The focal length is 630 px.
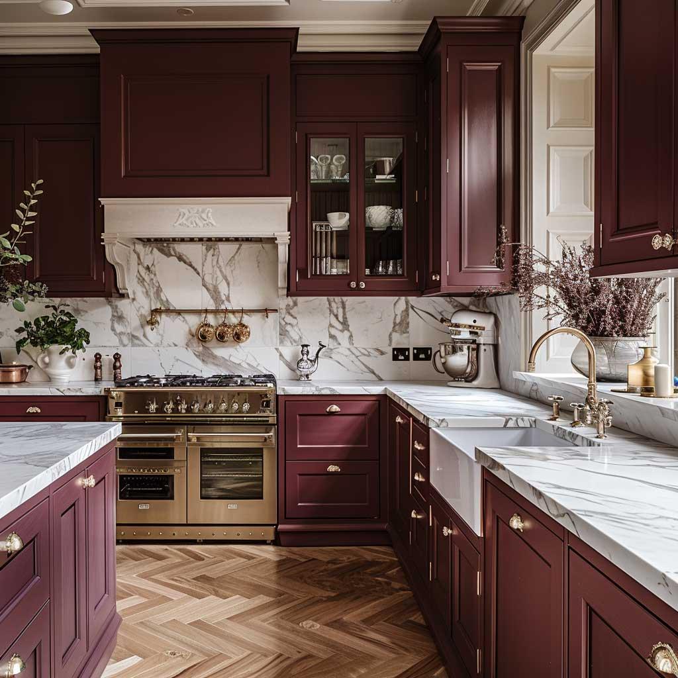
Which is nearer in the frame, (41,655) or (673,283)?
(41,655)

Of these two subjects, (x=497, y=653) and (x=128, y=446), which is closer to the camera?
(x=497, y=653)

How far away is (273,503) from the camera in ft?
11.4

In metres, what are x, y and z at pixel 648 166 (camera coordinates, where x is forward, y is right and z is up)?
(1.64, 0.81, 0.45)

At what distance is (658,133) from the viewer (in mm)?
1598

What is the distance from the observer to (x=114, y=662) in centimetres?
222

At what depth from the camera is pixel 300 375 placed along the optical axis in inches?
152

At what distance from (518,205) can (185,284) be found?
2069 mm

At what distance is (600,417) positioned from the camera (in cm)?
188

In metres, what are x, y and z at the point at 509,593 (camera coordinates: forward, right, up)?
(1.53, 0.42, -0.62)

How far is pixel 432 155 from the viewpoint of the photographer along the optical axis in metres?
3.41

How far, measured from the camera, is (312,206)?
11.9 ft

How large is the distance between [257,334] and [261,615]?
6.01 ft

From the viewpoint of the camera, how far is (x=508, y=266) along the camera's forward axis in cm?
322

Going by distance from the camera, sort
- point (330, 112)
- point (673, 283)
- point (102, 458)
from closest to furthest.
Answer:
1. point (102, 458)
2. point (673, 283)
3. point (330, 112)

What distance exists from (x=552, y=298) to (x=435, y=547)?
4.02ft

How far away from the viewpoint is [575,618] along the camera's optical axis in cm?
114

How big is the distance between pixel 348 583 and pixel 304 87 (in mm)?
2693

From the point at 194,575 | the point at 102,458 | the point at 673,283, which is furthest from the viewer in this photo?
the point at 194,575

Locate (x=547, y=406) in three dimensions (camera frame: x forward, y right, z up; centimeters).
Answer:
(270, 89, -29)

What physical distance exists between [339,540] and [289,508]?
33 centimetres

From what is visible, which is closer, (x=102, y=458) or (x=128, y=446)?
(x=102, y=458)

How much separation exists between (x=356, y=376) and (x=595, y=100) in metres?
2.39
